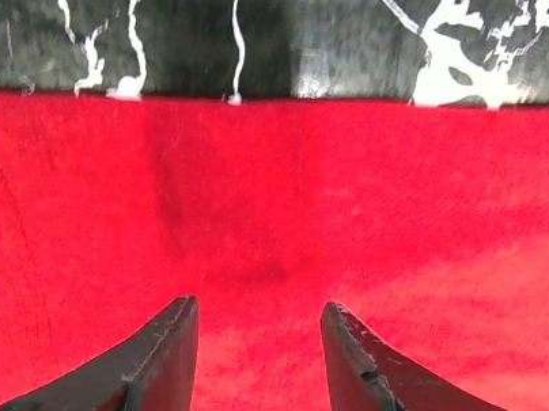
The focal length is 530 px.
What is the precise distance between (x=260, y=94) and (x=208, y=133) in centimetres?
1.8

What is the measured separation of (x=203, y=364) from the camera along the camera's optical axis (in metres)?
0.179

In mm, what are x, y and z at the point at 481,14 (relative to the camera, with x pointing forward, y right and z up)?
(149, 57, 52)

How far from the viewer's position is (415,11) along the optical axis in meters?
0.147

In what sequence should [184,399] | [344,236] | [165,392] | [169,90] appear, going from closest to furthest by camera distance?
[165,392]
[184,399]
[169,90]
[344,236]

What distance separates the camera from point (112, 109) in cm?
14.6

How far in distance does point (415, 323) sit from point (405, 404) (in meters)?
0.113

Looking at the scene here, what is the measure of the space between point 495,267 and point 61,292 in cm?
14.2

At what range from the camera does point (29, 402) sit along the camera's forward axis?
0.071m

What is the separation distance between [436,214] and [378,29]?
0.060 metres

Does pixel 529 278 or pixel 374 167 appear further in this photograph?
pixel 529 278

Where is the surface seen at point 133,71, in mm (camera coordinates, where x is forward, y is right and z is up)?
(144, -38, 36)

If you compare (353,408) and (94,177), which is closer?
(353,408)

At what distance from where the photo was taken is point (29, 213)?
0.153 metres

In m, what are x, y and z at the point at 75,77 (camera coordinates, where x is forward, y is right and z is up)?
(0.143, -0.053, 0.034)

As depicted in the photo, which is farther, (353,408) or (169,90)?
(169,90)

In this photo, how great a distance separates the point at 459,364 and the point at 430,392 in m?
0.122

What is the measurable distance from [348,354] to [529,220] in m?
0.097

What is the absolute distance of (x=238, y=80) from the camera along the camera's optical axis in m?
0.148

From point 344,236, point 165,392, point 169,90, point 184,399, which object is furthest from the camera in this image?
point 344,236

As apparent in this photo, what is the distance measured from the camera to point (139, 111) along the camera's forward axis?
5.77 inches

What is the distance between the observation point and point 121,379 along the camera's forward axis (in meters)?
0.083

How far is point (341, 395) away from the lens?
0.386 ft
